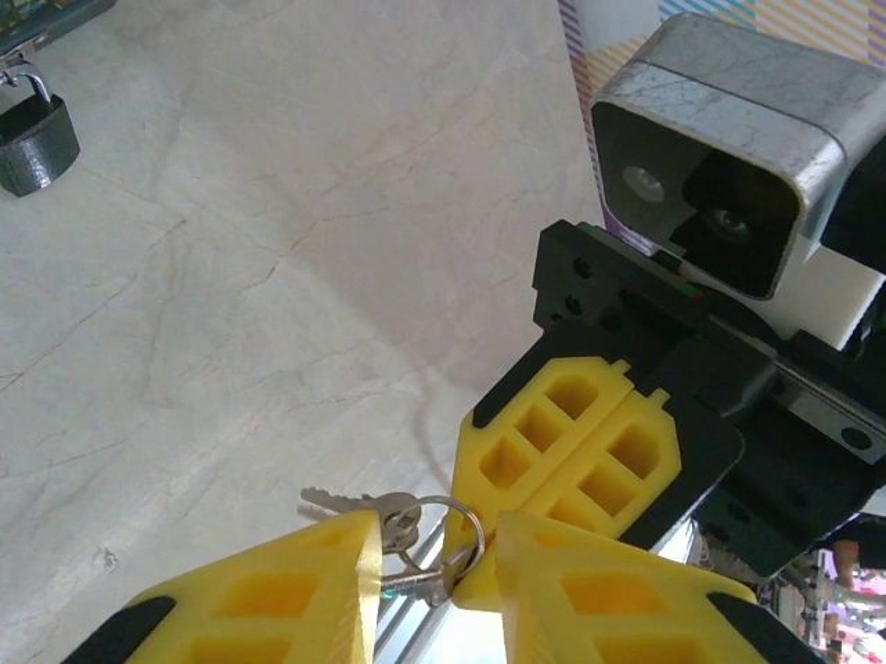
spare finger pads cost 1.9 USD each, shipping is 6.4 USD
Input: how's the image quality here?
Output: It's usable but a bit soft and grainy, with a soft shadow across the surface and some bright glare near the bottom.
Input: Which side of the fingers is the small padlock at (35, 143) on, and how far over?
Output: left by 145 mm
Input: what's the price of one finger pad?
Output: 1.9 USD
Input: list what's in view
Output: Yellow gripper fingers, another gripper with yellow fingers and a metal-cased camera, keys on a ring, a padlock, and a pale marbled surface.
Input: Estimate depth: the small padlock at (35, 143).
Output: roughly 194 mm
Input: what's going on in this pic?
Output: Two yellow-fingered grippers meet around a ring of keys above a pale marbled surface, with a closed-looking padlock hanging at the upper left.
